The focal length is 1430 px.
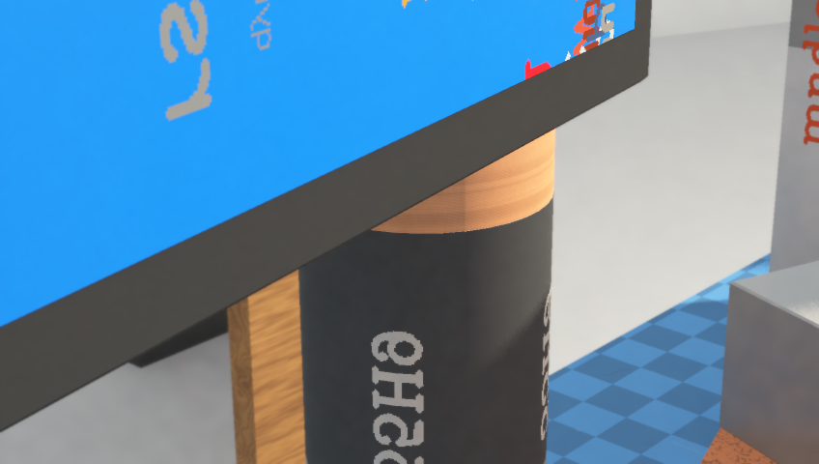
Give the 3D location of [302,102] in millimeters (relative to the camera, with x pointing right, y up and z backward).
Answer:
(-13, 16, -177)

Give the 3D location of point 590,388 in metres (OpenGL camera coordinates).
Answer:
(0.058, -0.050, -0.460)

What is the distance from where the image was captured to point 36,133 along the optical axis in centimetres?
13.9

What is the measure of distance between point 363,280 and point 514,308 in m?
0.034

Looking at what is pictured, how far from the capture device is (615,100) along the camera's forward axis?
3.528m

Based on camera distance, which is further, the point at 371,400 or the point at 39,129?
the point at 371,400

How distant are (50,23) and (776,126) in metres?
3.293

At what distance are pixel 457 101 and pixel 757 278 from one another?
0.228 meters

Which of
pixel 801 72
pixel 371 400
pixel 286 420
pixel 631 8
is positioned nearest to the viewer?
pixel 631 8

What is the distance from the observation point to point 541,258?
0.314 metres

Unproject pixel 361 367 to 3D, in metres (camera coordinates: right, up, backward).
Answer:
(-0.010, -0.030, -0.311)

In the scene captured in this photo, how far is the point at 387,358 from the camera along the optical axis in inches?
12.10

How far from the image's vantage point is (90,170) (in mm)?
147

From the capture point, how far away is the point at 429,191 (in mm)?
209

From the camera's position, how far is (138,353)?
0.159m

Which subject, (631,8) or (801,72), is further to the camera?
(801,72)

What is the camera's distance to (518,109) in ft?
0.750

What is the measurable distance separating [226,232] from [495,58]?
0.216 feet

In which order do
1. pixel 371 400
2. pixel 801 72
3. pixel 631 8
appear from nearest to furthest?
pixel 631 8
pixel 371 400
pixel 801 72

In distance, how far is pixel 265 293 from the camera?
1.532 meters

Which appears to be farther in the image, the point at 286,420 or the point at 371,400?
the point at 286,420

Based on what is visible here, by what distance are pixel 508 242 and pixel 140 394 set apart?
181.4cm
